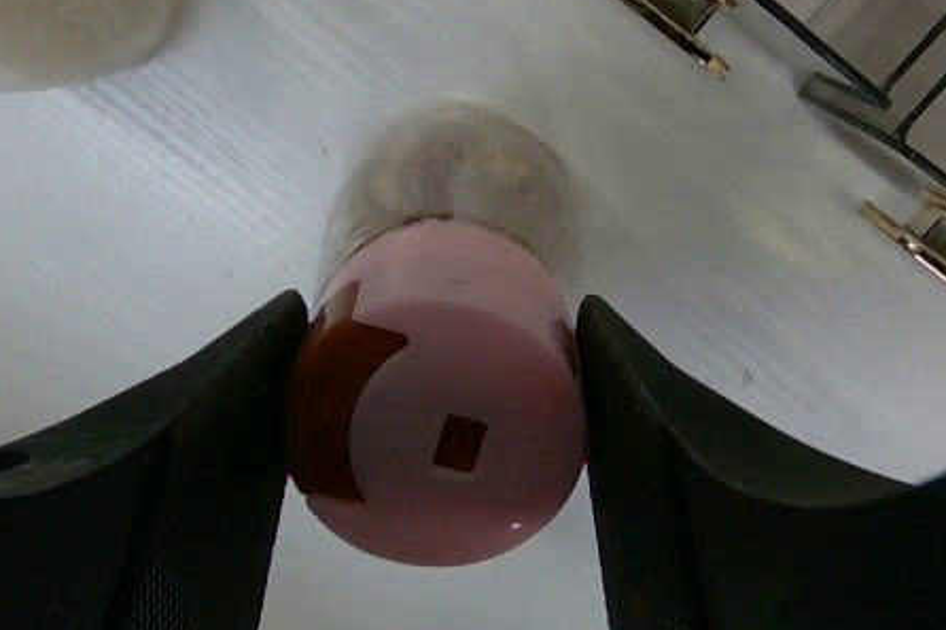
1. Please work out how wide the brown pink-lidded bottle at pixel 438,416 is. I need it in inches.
Looks like 1.5 inches.
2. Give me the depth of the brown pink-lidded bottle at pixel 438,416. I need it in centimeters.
The brown pink-lidded bottle at pixel 438,416 sits about 11.8 centimeters away.
